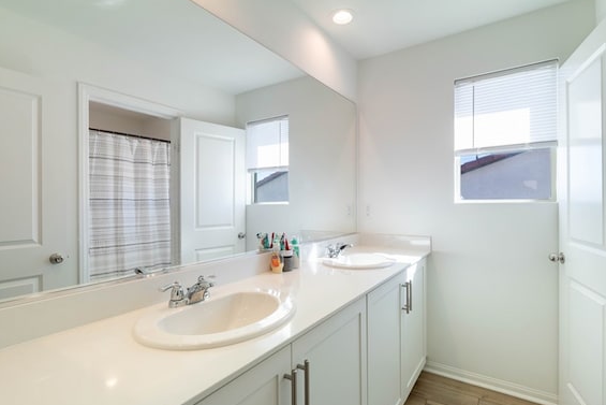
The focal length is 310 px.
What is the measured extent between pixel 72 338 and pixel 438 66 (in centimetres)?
251

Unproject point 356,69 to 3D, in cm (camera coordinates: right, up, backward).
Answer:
(44, 110, -260)

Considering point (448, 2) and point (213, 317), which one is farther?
point (448, 2)

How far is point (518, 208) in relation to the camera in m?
1.98

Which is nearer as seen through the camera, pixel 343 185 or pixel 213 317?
pixel 213 317

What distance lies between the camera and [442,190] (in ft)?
7.31

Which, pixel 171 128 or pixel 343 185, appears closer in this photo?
pixel 171 128

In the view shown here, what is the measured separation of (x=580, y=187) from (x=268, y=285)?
1621 millimetres

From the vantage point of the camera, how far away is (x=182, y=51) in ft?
4.38

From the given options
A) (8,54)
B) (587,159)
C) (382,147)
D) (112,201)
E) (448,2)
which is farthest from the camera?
(382,147)

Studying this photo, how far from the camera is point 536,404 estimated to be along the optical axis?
1906 mm

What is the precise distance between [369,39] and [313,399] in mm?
2241

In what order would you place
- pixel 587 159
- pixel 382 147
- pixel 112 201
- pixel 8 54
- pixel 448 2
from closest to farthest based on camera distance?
pixel 8 54 → pixel 112 201 → pixel 587 159 → pixel 448 2 → pixel 382 147

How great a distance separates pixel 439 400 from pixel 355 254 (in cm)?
103

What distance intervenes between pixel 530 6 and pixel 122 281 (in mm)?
2599

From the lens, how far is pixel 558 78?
1851 millimetres

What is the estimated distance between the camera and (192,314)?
44.1 inches

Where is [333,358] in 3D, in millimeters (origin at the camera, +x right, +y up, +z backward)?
(109, -562, -1134)

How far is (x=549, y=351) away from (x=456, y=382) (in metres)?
0.60

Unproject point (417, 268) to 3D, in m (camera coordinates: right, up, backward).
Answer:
(0.74, -0.42, -2.03)

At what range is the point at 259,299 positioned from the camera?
127 centimetres

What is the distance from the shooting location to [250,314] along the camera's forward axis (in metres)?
1.27

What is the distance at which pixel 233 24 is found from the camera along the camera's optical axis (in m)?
1.51
